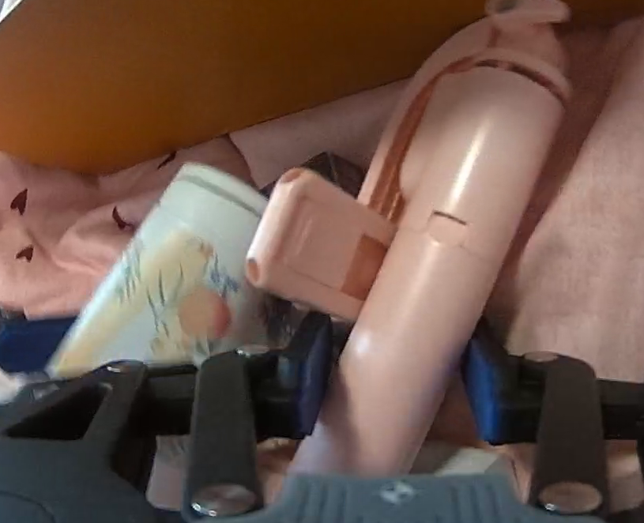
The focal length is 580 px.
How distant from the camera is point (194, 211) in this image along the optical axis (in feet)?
0.574

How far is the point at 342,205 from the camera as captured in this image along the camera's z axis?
123 mm

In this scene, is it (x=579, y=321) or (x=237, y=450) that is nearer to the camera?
(x=237, y=450)

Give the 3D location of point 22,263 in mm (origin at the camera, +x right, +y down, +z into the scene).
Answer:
(-154, 5, 276)

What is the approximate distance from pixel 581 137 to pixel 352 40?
7.3 centimetres

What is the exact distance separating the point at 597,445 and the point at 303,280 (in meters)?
0.070

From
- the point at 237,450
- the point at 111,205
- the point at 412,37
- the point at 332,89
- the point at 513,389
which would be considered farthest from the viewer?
the point at 111,205

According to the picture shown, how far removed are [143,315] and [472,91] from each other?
0.363 ft

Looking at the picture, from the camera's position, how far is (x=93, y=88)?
199 millimetres

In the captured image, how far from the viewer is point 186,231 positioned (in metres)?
0.173

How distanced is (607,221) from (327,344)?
0.072 meters

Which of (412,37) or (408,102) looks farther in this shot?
(412,37)

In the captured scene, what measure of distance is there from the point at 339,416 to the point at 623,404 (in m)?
0.058

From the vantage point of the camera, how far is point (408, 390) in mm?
117

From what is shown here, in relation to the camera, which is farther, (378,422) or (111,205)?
(111,205)

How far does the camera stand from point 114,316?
0.557 ft

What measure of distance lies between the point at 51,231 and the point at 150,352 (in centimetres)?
16.9

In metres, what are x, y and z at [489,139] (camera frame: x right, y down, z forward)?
(0.036, -0.026, 0.121)

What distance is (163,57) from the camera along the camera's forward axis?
0.176 m

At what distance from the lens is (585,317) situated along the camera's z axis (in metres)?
0.134

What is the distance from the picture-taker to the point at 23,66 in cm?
17.6

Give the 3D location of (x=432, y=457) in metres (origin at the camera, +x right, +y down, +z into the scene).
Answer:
(0.027, 0.050, 0.142)

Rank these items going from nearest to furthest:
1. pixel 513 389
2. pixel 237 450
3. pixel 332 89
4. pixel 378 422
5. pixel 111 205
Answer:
pixel 237 450
pixel 513 389
pixel 378 422
pixel 332 89
pixel 111 205
